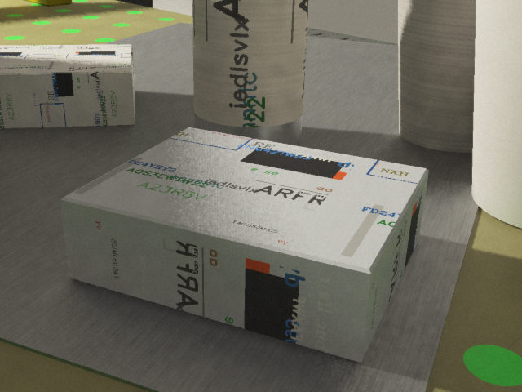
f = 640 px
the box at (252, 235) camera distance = 6.7 inches
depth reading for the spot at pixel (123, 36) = 22.2 inches
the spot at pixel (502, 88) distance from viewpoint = 8.9 inches
